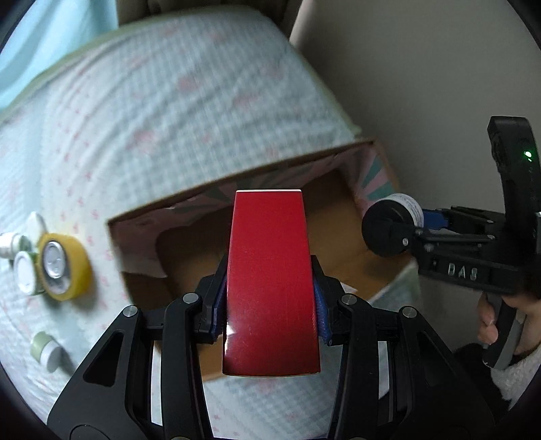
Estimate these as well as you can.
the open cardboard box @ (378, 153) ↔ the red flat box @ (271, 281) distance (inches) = 9
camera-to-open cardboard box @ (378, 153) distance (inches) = 9
